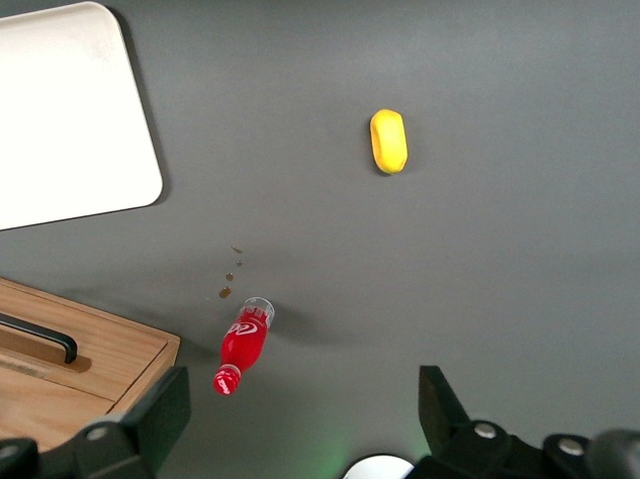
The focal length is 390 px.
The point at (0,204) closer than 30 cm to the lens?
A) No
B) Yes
A
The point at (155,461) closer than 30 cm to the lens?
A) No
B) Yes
B
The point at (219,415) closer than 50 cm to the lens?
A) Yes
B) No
B
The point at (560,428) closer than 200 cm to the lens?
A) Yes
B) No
A
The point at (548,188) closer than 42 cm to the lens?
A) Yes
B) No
B
